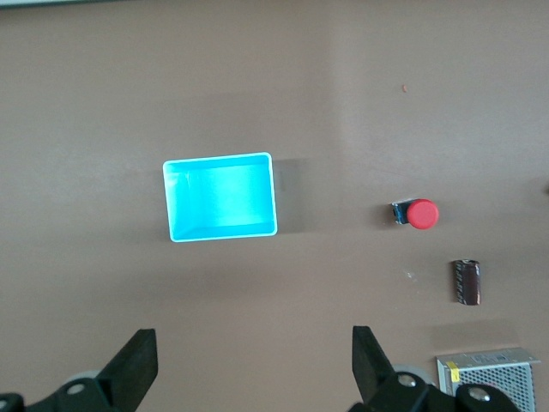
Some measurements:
Q1. How wide is the red button seen at (422,214) where the fingers would close on it?
A1. 3.9 cm.

Q2. What depth would a depth sensor at the camera report for the red button seen at (422,214)?
A2. 41.2 cm.

